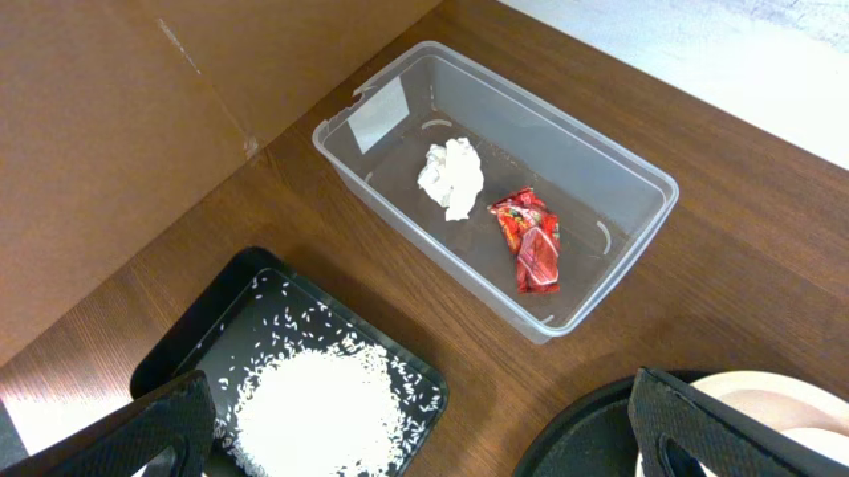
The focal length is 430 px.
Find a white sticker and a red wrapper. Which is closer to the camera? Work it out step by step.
White sticker: pixel (385, 110), depth ≈ 50.1 cm
Red wrapper: pixel (528, 223), depth ≈ 44.9 cm
Comparison: 44.9 < 50.1
Answer: red wrapper
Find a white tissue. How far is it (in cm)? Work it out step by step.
Pixel: (449, 176)
Opposite edges: (420, 186), (482, 174)
Apparent size = √((482 - 420)² + (186 - 174)²) = 63 px
Real size ≈ 7.4 cm
Distance = focal length × real size / apparent size = 430 × 7.4 / 63 = 50.5 cm
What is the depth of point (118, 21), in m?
0.36
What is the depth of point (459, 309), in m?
0.45
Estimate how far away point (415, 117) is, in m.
0.55
